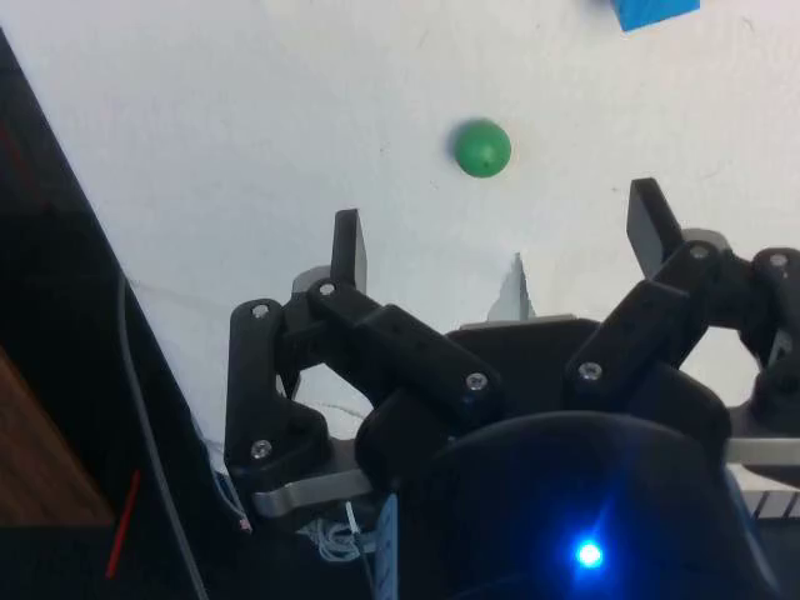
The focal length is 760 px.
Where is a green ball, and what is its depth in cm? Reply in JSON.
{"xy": [481, 149], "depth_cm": 57.7}
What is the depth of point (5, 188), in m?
1.596
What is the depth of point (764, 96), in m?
0.580
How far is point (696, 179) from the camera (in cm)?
63.7
